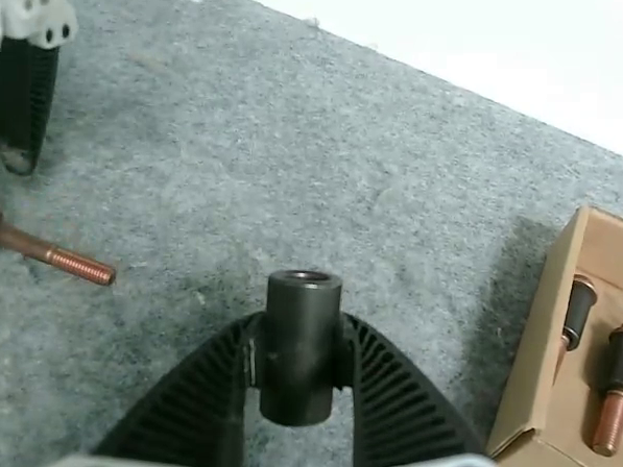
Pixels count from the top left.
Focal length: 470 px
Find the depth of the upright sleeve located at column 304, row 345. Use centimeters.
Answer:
11.9 centimeters
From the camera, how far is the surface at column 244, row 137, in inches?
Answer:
12.2 inches
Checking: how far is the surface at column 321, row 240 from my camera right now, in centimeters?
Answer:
25.7 centimeters
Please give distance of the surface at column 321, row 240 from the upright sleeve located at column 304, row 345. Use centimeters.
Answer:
14.0 centimeters
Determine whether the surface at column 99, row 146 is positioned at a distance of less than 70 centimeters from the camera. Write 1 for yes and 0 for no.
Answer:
1
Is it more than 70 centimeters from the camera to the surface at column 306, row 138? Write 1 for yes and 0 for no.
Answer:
0
